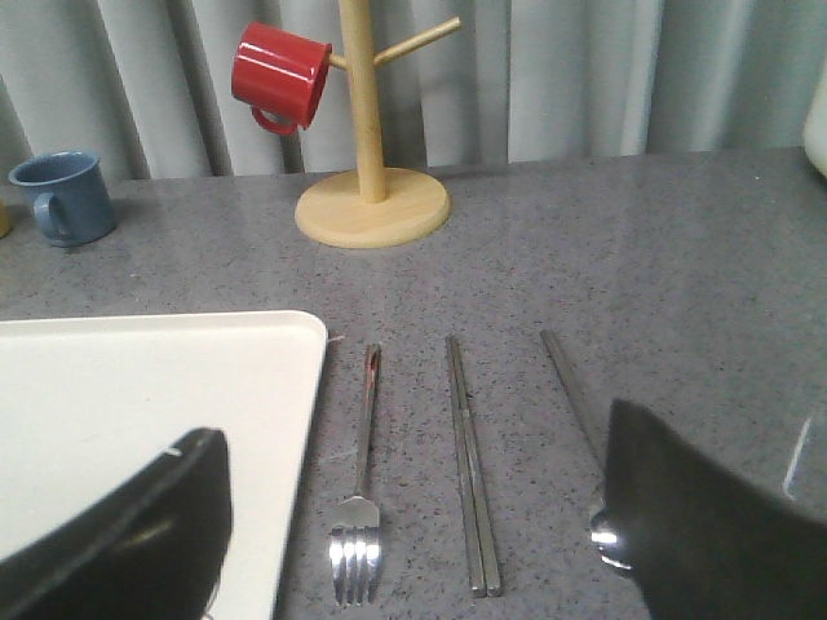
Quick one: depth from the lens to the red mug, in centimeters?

approximately 50.9 cm

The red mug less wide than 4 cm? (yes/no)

no

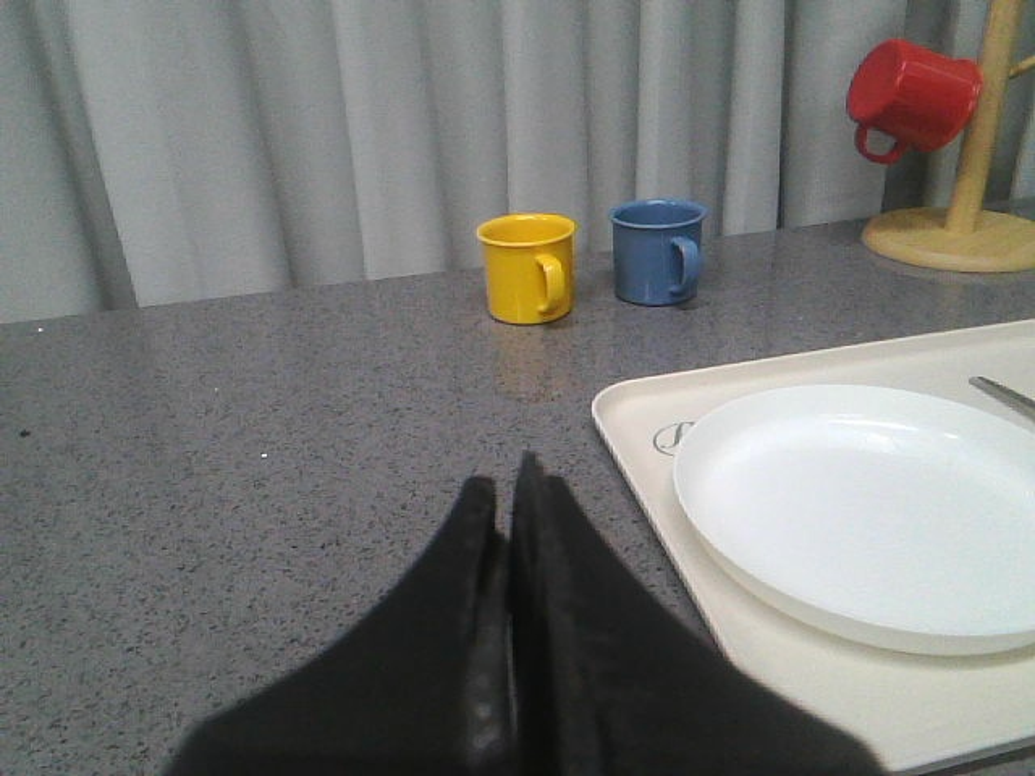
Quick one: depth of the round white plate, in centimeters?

approximately 37.9 cm

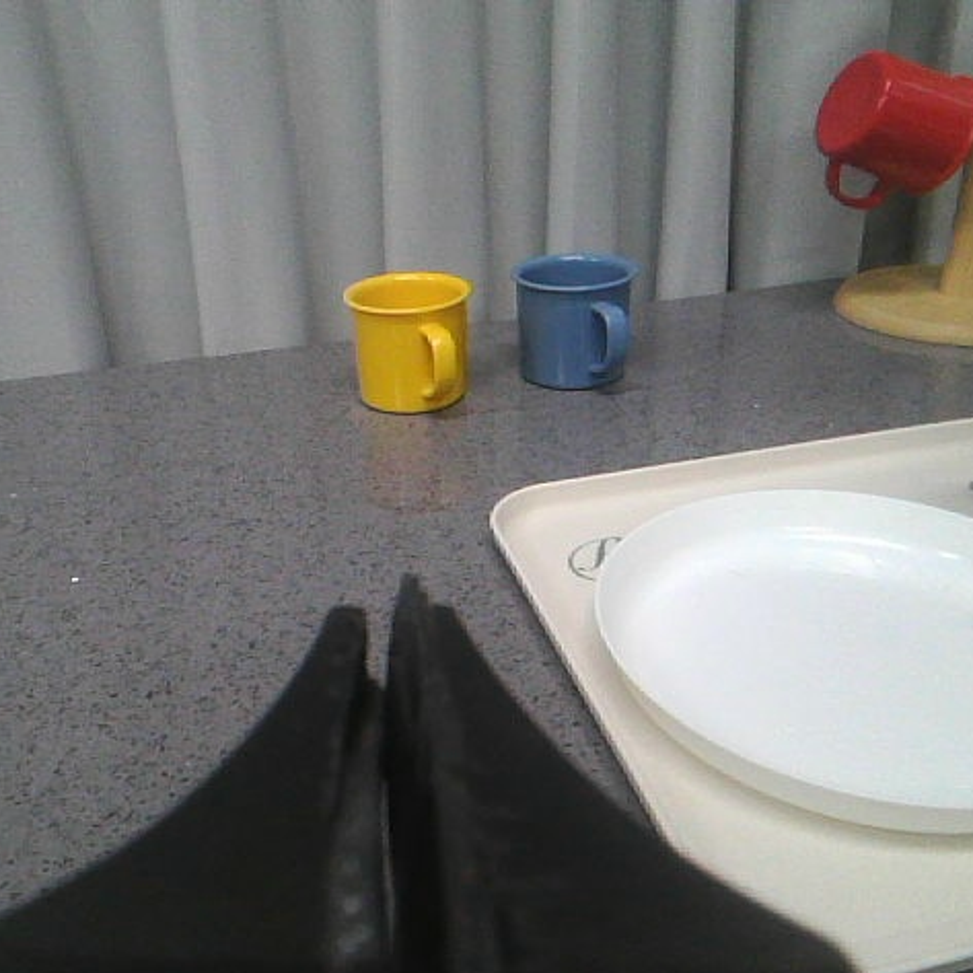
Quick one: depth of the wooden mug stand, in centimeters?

approximately 69.6 cm

